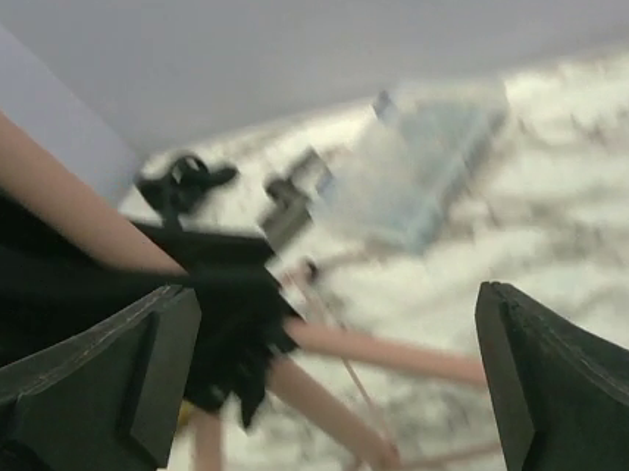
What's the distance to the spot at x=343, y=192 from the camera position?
23.0 inches.
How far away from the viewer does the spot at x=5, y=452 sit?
3.1 inches.
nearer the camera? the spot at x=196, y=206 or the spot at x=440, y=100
The spot at x=440, y=100.
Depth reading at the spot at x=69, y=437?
3.7 inches.
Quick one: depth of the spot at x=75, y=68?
35.4 inches.
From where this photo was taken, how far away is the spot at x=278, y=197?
26.5 inches.
